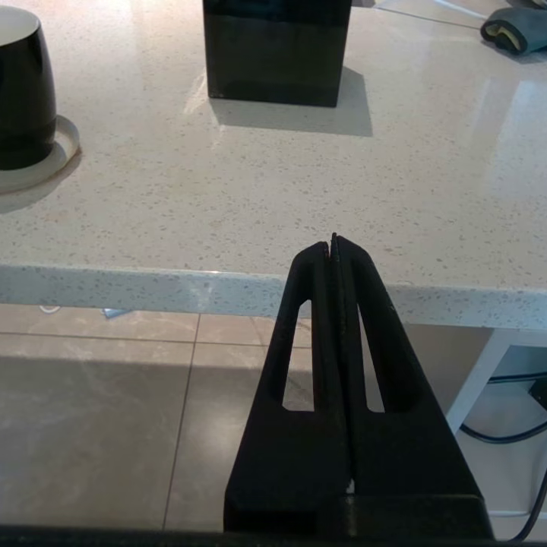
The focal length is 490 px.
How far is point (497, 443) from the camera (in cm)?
65.4
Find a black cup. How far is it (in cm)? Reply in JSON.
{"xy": [0, 61], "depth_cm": 31.1}
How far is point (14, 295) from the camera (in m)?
0.311
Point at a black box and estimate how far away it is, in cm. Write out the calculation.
Location: (273, 39)
Opposite edges: (206, 53), (343, 53)
Size in pixels = 343 - 206 = 137 px
Real size: about 12.4 cm
Depth = focal length * real size / size in pixels = 490 * 12.4 / 137 = 44.4 cm
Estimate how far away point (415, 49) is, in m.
0.582
